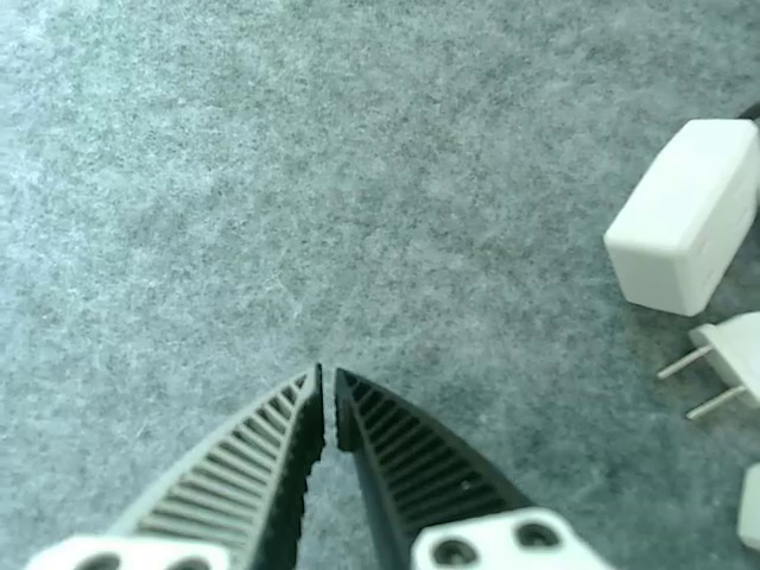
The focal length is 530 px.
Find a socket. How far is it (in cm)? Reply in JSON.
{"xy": [689, 216], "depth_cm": 13.4}
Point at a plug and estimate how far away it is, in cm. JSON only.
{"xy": [724, 362], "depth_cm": 14.3}
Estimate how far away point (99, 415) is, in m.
0.156
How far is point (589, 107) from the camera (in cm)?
18.0
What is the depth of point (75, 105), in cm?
18.6
